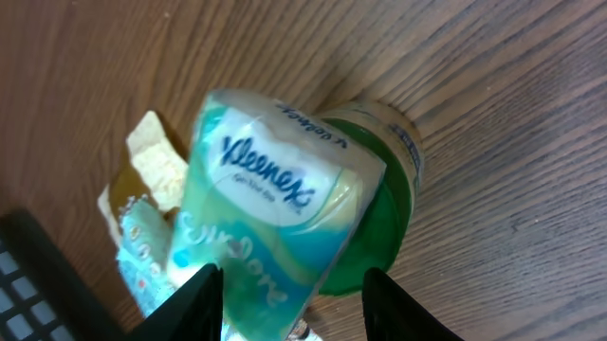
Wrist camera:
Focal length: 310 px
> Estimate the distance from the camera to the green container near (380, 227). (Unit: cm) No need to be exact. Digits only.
10
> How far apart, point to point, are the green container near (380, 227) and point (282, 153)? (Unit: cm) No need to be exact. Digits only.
4
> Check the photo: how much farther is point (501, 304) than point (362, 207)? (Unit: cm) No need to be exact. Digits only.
10
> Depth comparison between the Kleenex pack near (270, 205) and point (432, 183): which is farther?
point (432, 183)
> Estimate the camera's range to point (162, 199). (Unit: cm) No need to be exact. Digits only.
25
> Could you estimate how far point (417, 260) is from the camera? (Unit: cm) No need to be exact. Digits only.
19
